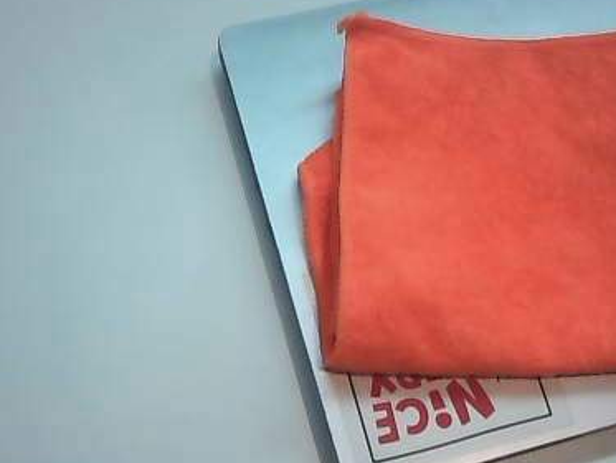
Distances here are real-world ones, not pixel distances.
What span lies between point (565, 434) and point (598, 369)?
2.9 centimetres

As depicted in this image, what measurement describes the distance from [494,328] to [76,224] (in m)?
0.194

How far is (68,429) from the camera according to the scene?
1.022 feet

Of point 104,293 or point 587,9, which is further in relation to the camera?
point 587,9

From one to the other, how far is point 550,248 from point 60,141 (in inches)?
9.14

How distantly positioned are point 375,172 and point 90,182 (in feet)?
0.452

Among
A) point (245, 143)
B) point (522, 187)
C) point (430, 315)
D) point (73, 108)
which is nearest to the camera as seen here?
point (430, 315)

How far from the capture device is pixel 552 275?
0.303 meters

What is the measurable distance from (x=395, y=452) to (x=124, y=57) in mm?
237

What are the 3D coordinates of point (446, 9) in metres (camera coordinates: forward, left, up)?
(0.377, -0.068, 0.108)

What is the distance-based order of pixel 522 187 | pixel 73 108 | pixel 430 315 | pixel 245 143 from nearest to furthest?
pixel 430 315, pixel 522 187, pixel 245 143, pixel 73 108

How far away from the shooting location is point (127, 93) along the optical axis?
380mm

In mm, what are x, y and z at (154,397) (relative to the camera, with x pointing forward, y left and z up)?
(318, 66, -71)

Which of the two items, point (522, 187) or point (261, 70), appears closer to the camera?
point (522, 187)

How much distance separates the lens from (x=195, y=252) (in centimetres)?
34.6

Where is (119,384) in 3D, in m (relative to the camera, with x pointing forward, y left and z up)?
(0.320, 0.081, -0.066)

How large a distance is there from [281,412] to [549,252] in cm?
13.1

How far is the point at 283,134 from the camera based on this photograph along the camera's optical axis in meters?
0.347

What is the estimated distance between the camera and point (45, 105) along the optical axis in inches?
14.80

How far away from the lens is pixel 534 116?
1.098 feet

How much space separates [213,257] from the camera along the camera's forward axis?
34.5 centimetres

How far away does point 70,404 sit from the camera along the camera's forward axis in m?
0.316

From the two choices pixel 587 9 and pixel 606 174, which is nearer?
pixel 606 174
